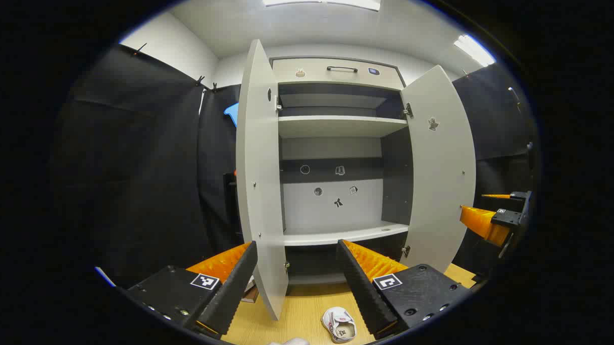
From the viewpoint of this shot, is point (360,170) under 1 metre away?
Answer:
yes
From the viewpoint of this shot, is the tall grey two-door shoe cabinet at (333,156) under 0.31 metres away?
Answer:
no
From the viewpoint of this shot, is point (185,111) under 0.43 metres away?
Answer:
no
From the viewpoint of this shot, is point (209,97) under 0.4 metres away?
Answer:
no
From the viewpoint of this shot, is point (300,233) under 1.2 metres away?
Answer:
yes
